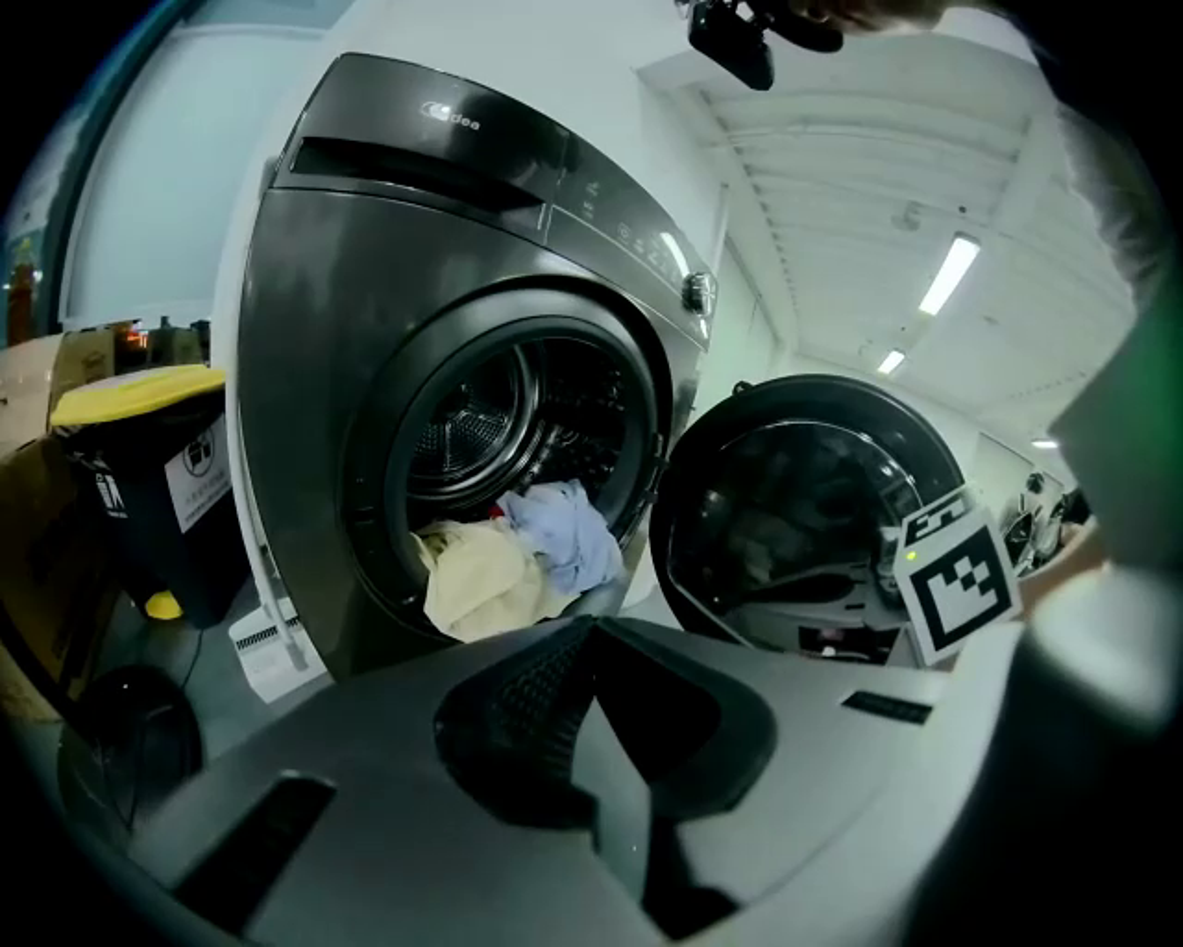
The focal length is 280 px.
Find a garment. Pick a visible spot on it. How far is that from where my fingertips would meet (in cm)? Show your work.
Where the fingertips would meet: pixel (607, 604), depth ≈ 11.0 cm
Garment: pixel (557, 518), depth ≈ 38.7 cm
Ahead = object depth − fingertip depth = 38.7 − 11.0 = 27.7 cm
Right of the fingertips ≈ -5.1 cm
Down from the fingertips ≈ 0.7 cm
Total distance = √(ahead² + right² + down²) = √(27.7² + (-5.1)² + 0.7²) = 28.2 cm
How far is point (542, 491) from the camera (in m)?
0.434
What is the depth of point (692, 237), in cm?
143.2
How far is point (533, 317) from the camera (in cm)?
22.7
